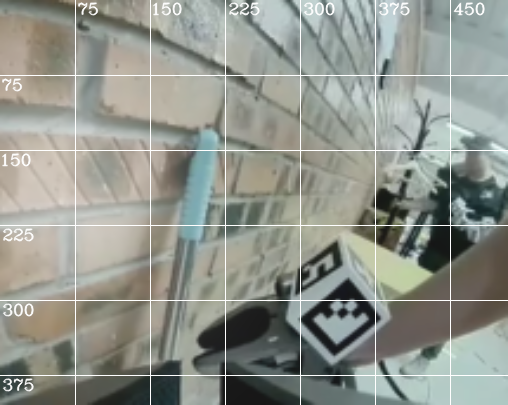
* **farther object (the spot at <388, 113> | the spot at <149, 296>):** The spot at <388, 113>
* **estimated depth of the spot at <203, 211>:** 22.1 centimetres
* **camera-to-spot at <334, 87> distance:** 47.3 centimetres
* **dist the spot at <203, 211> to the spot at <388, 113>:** 142.0 centimetres
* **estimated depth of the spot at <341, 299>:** 18.3 centimetres
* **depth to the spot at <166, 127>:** 18.5 centimetres
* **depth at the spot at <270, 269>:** 56.6 centimetres
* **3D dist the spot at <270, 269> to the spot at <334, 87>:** 40.9 centimetres
